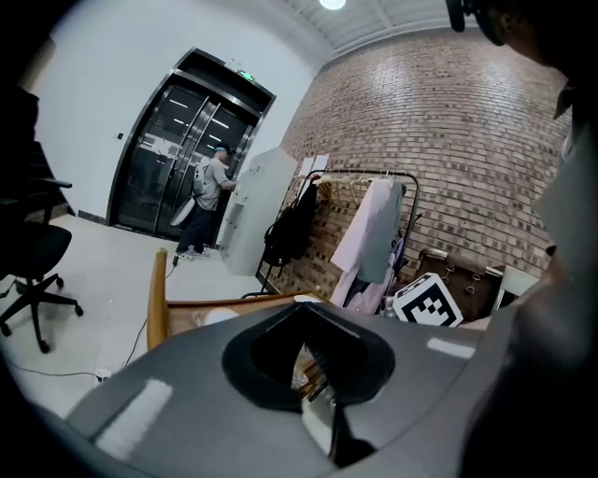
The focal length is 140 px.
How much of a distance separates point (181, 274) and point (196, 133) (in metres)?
2.25

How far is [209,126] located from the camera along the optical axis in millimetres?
1835

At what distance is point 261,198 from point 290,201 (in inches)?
15.28

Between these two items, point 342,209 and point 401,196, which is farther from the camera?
point 342,209

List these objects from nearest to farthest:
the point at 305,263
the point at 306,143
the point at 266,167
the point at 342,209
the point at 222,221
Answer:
the point at 342,209 → the point at 305,263 → the point at 266,167 → the point at 306,143 → the point at 222,221

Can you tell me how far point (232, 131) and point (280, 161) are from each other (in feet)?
4.59

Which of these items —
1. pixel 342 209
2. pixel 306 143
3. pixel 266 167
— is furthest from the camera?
pixel 306 143

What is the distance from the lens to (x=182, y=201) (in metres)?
1.94

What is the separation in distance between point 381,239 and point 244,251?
1.69 metres

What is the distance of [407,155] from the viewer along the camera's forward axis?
915mm

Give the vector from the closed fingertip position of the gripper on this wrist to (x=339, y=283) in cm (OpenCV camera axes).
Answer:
(22.7, 22.3, 67.1)

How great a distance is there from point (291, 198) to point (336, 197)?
70.0 cm

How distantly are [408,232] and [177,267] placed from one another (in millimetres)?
2294

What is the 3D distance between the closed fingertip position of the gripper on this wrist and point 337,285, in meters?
0.75

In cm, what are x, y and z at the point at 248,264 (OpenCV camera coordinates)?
(-72.6, 40.5, 190.8)

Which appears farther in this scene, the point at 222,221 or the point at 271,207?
the point at 222,221

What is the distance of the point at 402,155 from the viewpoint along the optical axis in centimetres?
94.9

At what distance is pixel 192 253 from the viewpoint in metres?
1.83

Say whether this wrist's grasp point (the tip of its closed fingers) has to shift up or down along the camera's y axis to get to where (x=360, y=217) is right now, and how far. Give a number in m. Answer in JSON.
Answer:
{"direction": "up", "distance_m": 0.145}

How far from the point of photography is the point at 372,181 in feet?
2.23

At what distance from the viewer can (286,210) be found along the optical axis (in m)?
1.37

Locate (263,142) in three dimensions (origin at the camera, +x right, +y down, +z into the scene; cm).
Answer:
(-68.7, -182.9, 240.0)

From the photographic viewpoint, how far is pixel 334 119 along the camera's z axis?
1.62 metres

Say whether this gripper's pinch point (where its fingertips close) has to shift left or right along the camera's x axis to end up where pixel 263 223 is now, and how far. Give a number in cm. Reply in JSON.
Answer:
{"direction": "left", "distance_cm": 49.2}

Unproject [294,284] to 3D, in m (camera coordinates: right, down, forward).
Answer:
(-0.050, 0.537, 1.516)

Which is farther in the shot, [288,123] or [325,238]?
[288,123]

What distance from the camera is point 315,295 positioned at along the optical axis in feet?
2.25
